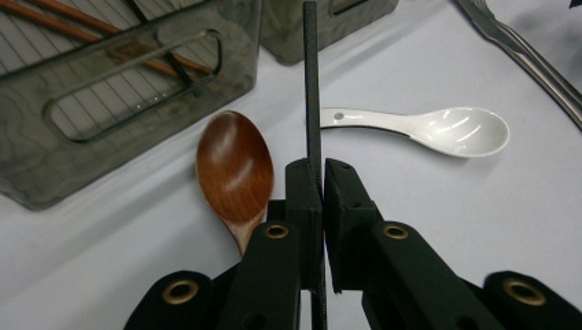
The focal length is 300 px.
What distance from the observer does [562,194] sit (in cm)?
21.1

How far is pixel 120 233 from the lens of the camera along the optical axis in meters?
0.15

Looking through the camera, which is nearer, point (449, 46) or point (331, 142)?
point (331, 142)

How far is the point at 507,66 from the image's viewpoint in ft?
0.90

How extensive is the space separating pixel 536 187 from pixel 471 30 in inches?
6.79

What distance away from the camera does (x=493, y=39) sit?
28.8 cm

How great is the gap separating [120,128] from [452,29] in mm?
305

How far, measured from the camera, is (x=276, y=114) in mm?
205

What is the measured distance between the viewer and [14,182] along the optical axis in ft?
0.41

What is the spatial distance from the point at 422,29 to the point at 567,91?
0.14m

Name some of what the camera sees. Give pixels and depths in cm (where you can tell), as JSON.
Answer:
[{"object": "wooden spoon", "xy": [234, 171], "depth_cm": 16.6}, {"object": "white ceramic spoon", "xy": [439, 128], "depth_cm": 21.0}, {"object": "thin black chopstick", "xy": [312, 83]}]

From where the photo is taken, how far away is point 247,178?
0.542 feet

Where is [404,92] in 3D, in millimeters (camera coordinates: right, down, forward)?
(90, -57, 236)

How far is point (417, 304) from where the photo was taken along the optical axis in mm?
51

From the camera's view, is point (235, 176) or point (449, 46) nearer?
point (235, 176)

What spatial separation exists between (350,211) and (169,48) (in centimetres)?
11.1

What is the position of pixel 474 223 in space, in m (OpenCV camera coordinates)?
(0.116, 0.037, 0.188)

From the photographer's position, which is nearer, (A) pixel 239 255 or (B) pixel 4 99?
(B) pixel 4 99
